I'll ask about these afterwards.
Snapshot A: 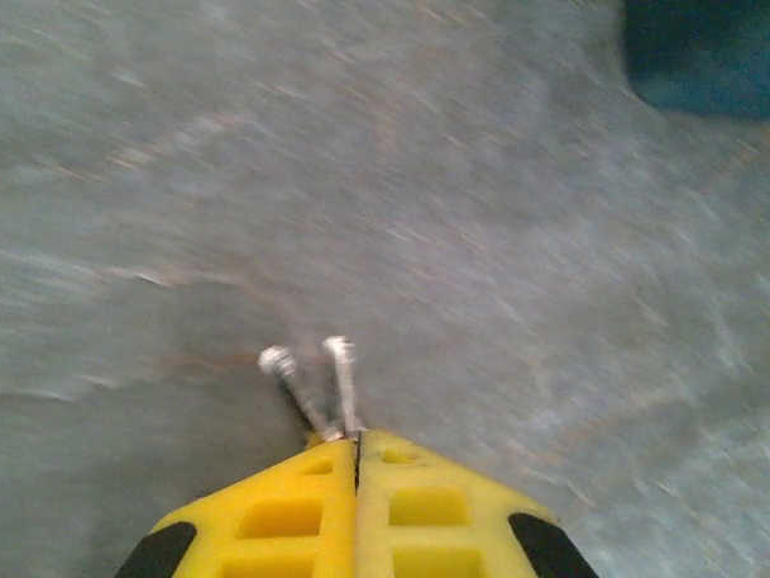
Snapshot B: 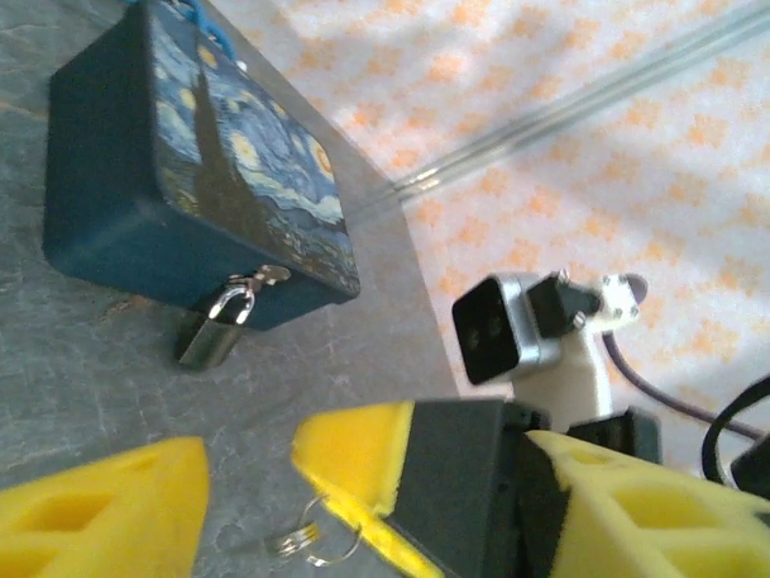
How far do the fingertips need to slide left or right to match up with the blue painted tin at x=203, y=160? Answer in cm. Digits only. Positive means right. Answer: -7.4
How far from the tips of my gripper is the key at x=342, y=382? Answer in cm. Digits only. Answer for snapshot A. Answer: 1.9
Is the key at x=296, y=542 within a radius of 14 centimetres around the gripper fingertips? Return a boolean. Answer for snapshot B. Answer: false
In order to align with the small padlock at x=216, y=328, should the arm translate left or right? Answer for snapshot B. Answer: left
